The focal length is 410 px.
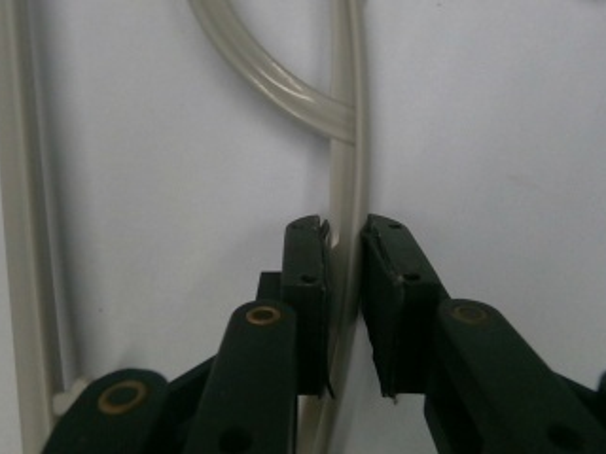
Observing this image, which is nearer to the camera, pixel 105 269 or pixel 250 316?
pixel 250 316

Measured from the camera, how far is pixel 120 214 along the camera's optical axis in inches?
3.74

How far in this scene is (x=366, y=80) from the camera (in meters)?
0.091

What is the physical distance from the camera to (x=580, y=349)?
3.95 inches

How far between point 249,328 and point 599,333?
0.288 ft

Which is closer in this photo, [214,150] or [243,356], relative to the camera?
[243,356]

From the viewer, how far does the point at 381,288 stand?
0.267 ft

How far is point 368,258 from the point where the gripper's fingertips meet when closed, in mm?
25

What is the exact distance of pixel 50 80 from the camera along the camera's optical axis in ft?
0.331

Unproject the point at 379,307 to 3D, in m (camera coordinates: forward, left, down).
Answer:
(0.082, -0.015, 0.016)

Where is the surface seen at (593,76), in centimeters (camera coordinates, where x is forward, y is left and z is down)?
(10.6, -7.5, -3.9)

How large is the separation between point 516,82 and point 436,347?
0.077 metres

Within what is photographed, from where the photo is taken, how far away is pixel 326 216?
92mm

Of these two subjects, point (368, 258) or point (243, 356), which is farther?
point (368, 258)

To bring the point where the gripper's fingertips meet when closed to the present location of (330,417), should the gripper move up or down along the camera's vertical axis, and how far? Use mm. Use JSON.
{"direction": "down", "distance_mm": 35}

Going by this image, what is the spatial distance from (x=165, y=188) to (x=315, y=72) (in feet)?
0.143

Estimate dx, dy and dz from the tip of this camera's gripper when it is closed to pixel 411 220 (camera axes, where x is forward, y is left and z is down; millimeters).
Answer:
(-11, -17, -8)

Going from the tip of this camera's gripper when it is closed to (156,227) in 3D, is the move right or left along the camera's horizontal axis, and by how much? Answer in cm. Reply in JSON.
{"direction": "left", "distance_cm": 4.3}

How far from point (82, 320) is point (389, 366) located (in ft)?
0.228

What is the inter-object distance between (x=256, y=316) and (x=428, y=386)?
1.32 inches

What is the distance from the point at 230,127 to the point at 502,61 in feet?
0.244

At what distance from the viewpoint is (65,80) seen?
0.100 m

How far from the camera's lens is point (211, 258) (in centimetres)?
9.2

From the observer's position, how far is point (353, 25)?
3.60 inches

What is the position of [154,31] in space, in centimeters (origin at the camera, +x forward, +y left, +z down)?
(9.8, 3.6, -4.7)
